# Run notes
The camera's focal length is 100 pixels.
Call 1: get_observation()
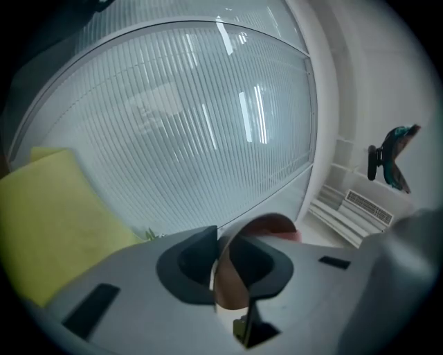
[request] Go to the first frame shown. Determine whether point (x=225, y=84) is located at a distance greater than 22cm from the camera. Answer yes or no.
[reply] Yes.
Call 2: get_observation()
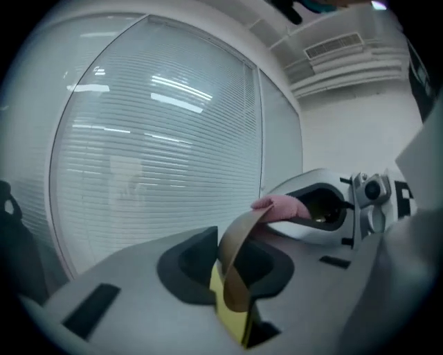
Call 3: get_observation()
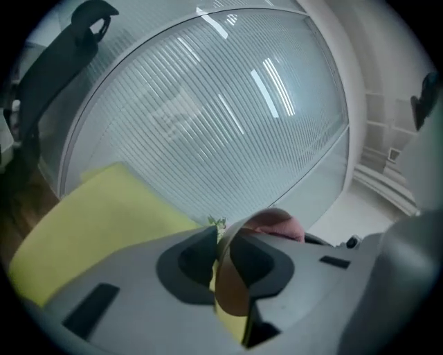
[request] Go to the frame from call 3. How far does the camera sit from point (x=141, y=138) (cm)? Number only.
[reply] 34.8
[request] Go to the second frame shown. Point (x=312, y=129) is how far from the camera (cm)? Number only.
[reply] 123.5
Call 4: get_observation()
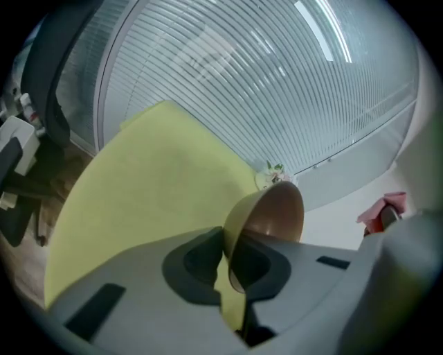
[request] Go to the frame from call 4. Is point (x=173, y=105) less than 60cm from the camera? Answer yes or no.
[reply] Yes.
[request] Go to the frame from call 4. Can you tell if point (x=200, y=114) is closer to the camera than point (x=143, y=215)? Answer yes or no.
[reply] No.
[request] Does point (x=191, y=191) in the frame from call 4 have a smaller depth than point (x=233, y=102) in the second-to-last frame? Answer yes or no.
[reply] Yes.
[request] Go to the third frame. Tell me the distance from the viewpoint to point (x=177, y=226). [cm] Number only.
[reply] 41.3
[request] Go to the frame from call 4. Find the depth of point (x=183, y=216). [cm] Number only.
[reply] 18.0
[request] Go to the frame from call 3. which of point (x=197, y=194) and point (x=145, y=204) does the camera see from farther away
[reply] point (x=197, y=194)
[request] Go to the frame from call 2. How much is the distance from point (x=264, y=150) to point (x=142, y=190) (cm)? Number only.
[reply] 73.5
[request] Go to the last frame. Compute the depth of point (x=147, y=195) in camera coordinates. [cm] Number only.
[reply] 15.0
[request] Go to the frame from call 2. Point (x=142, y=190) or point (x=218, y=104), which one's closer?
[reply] point (x=142, y=190)
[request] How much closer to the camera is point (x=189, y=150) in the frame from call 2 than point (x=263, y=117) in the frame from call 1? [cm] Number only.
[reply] 6.4
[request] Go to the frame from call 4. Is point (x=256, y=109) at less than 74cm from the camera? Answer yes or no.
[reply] Yes.
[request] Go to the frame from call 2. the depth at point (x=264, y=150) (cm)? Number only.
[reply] 69.7
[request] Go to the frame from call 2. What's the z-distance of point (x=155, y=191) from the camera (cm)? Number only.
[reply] 35.1
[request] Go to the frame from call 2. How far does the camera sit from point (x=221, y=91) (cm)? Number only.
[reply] 51.3
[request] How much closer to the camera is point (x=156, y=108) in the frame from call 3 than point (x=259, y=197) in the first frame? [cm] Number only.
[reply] 41.8
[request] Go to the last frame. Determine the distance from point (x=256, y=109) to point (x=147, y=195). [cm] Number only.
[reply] 42.5
